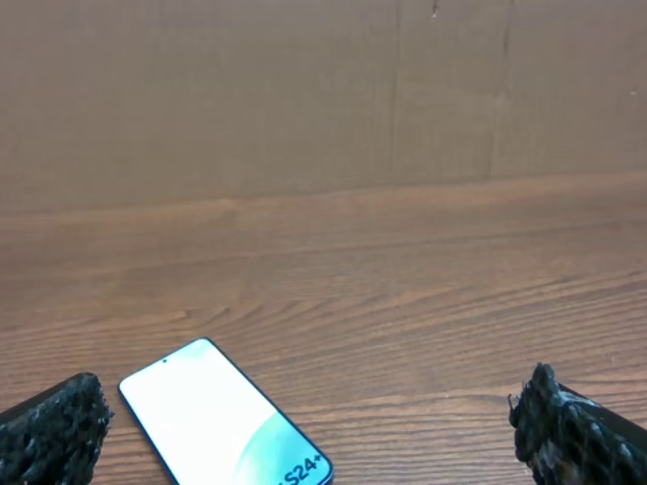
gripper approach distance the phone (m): 0.119
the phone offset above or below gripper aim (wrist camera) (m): down: 0.156
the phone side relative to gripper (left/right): left
